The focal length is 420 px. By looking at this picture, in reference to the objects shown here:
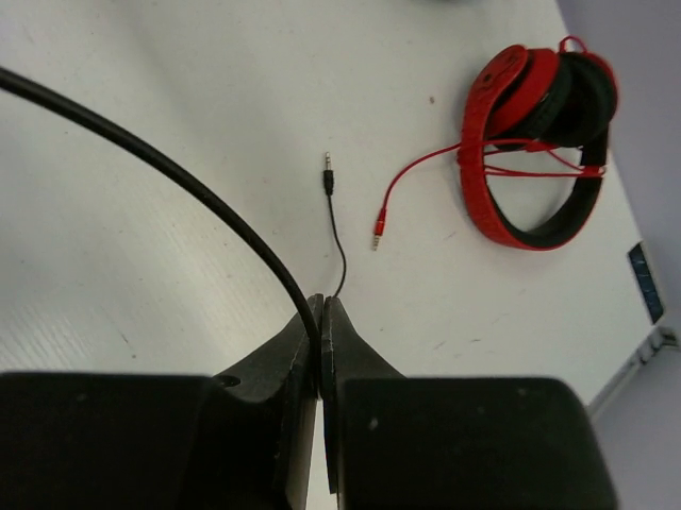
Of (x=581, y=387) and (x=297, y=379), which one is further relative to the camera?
(x=581, y=387)

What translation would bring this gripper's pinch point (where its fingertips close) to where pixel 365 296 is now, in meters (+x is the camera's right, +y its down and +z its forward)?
(0.027, 0.014, 0.208)

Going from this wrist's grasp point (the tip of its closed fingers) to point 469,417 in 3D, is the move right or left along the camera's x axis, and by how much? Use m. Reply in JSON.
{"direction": "right", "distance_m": 0.017}

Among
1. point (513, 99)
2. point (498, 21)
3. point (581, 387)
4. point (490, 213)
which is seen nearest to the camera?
point (513, 99)

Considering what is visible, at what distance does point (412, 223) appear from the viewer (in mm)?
377

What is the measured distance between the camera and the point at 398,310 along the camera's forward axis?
0.37m

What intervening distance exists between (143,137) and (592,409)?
556 mm

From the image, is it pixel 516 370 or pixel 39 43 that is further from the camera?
pixel 516 370

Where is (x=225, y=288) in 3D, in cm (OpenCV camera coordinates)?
(-8.6, 2.0, 30.9)

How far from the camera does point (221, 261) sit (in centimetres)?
30.8

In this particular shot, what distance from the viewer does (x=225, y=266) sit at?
0.31 metres

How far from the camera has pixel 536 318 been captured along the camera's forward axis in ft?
1.46

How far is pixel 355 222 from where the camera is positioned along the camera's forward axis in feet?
1.16

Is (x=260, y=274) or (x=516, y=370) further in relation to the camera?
(x=516, y=370)

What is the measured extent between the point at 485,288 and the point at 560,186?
15.0cm

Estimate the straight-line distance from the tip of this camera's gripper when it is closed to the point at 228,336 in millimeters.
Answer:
182

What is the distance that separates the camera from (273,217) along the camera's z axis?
1.064 ft

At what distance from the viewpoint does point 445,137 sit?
393 mm

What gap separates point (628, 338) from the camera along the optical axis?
510mm

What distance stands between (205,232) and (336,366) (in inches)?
9.56

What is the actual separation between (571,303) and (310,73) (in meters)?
0.37

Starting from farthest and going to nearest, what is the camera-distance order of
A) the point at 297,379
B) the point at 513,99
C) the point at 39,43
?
1. the point at 513,99
2. the point at 39,43
3. the point at 297,379

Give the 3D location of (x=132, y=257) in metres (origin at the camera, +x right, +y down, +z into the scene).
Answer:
(-0.142, -0.003, 0.283)

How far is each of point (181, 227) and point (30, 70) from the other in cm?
13.2

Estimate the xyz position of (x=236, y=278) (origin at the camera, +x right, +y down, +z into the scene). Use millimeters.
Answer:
(-78, 13, 312)

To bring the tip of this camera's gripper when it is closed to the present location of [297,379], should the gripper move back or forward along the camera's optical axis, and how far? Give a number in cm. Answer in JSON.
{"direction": "back", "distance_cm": 7.2}

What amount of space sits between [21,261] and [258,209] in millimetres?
155
